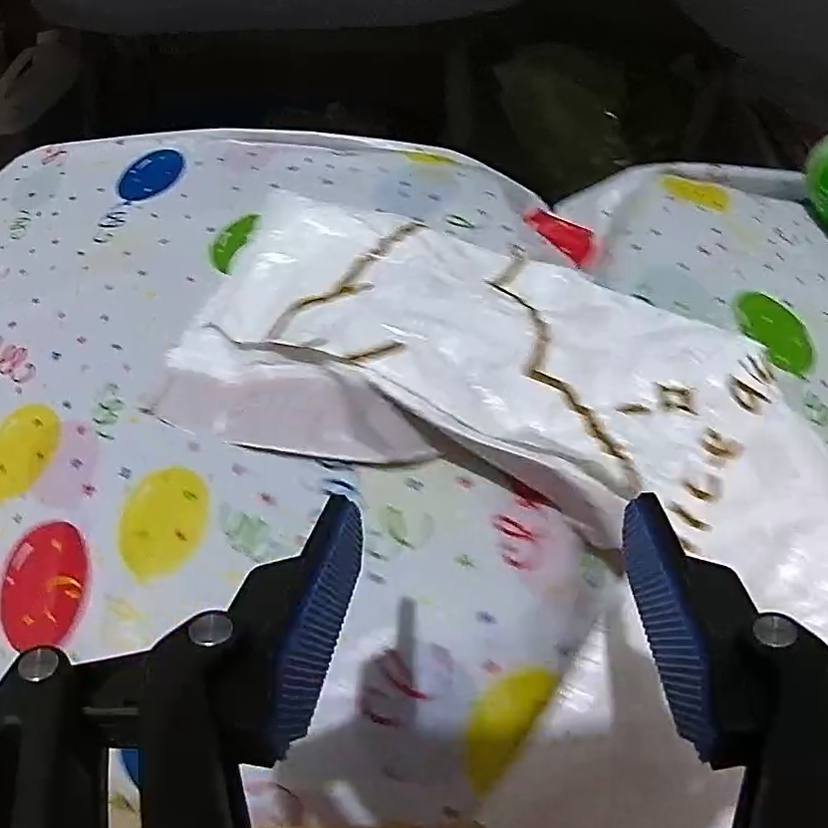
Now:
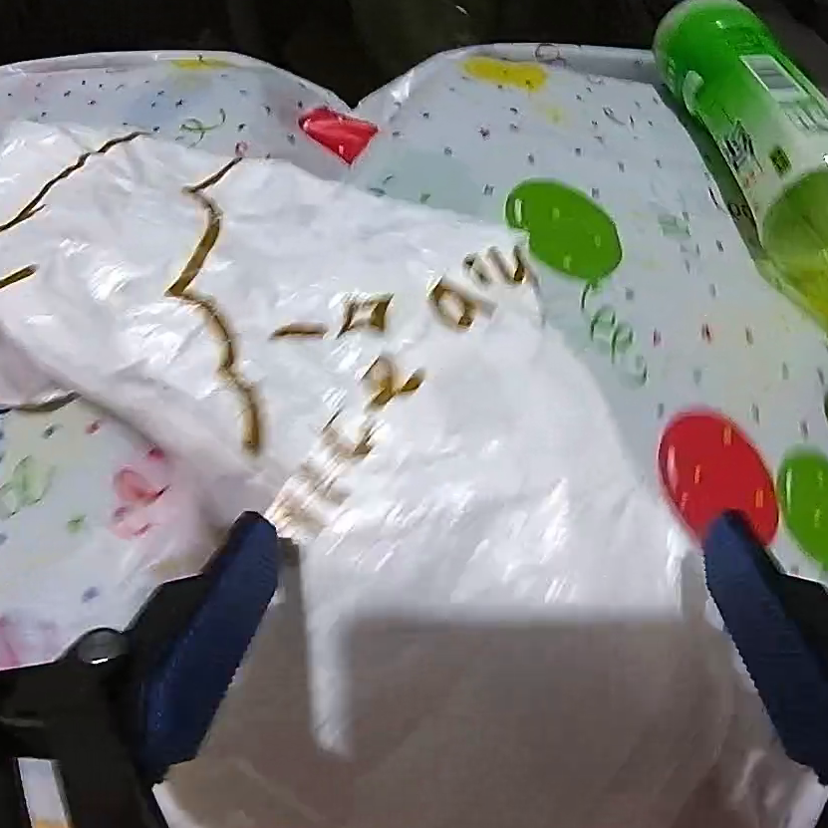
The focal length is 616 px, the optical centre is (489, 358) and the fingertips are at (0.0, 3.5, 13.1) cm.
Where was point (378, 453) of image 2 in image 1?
[721, 499]
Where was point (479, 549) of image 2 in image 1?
[789, 564]
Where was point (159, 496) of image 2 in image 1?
[540, 536]
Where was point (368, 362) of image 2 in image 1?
[698, 435]
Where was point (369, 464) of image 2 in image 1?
[717, 506]
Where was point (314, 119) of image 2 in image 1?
[540, 220]
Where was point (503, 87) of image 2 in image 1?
[702, 208]
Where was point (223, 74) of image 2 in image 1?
[458, 172]
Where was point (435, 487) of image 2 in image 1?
[763, 522]
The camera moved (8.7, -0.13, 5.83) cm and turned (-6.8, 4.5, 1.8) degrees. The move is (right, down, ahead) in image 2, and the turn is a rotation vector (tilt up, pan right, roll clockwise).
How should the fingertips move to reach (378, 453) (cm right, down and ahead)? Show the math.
Match in image 1: (721, 499)
Lens distortion: too large to triangulate
Depth ≈ 14.0 cm
Right of the camera = (x − centre x) × depth ÷ focal length = (378 − 489) × 14.0 ÷ 616 = -2.5 cm
Down from the camera = (y − centre y) × depth ÷ focal length = (453 − 358) × 14.0 ÷ 616 = 2.2 cm
Offset = (right, down, depth) − fingertips = (-2.5, 2.2, 14.0) − (0.0, 3.5, 13.1) = (-2.5, -1.3, 0.9) cm
Between the fingers? maybe
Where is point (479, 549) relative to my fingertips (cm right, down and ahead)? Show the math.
Match in image 1: (789, 564)
Lens distortion: too large to triangulate
Depth ≈ 13.8 cm
Right of the camera = (x − centre x) × depth ÷ focal length = (479 − 489) × 13.8 ÷ 616 = -0.2 cm
Down from the camera = (y − centre y) × depth ÷ focal length = (549 − 358) × 13.8 ÷ 616 = 4.3 cm
Offset = (right, down, depth) − fingertips = (-0.2, 4.3, 13.8) − (0.0, 3.5, 13.1) = (-0.2, 0.8, 0.7) cm
Between the fingers? maybe
